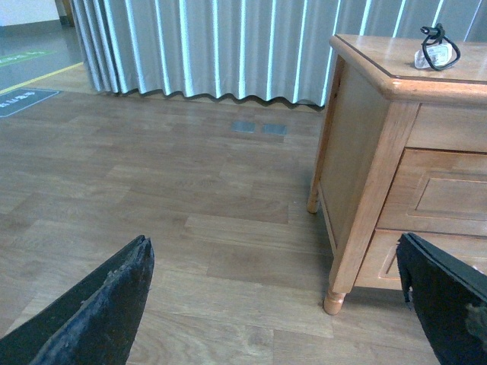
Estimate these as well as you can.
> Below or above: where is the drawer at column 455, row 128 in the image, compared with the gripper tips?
above
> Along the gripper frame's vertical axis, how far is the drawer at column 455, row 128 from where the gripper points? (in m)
down 0.067
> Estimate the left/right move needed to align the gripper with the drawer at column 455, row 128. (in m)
right 0.274
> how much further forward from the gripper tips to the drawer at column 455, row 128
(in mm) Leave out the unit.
307
